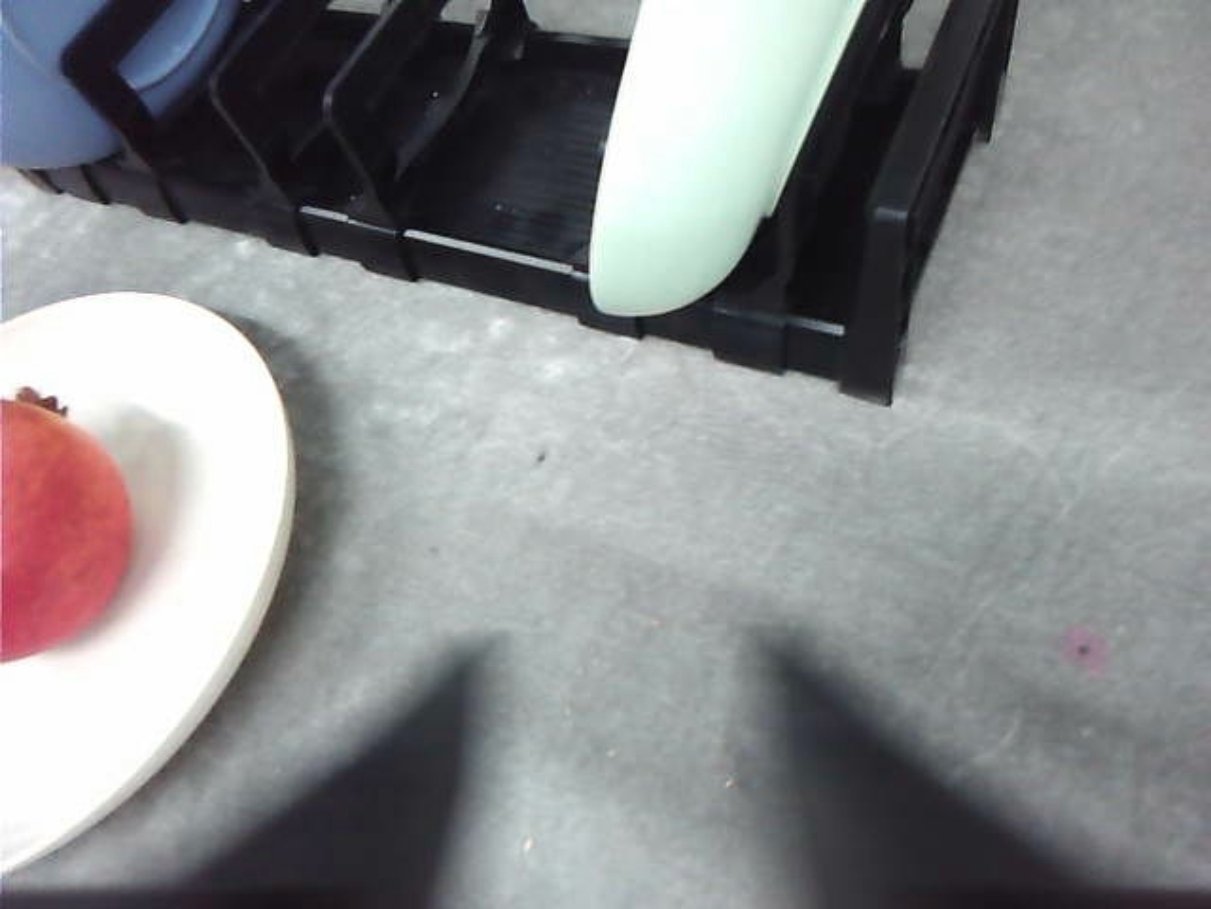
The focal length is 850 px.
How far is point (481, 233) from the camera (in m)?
0.31
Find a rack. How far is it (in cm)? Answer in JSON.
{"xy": [409, 142], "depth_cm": 30.1}
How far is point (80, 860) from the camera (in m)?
0.24
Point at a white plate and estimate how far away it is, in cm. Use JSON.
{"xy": [154, 374], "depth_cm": 31.4}
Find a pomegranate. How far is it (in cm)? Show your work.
Pixel: (65, 502)
Opposite edges: (66, 415), (66, 639)
Size in the image = 639 - 415 = 224 px
True size: about 6.7 cm
Depth = focal length * true size / size in the image = 850 * 6.7 / 224 = 25.4 cm
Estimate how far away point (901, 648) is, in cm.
21.7
